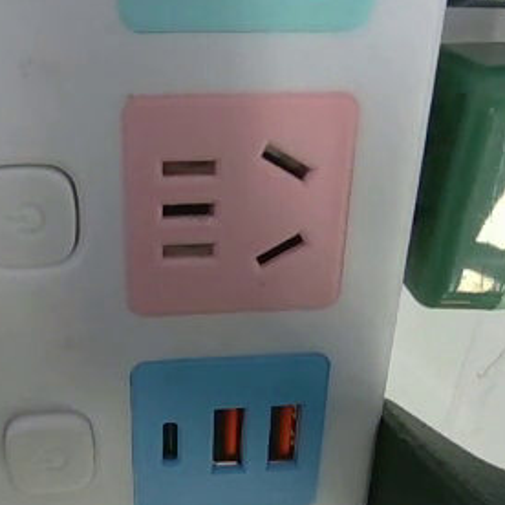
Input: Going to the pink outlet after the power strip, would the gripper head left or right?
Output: Right.
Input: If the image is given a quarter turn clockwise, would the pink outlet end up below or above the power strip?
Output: Below.
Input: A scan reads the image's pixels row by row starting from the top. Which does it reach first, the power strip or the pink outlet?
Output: The power strip.
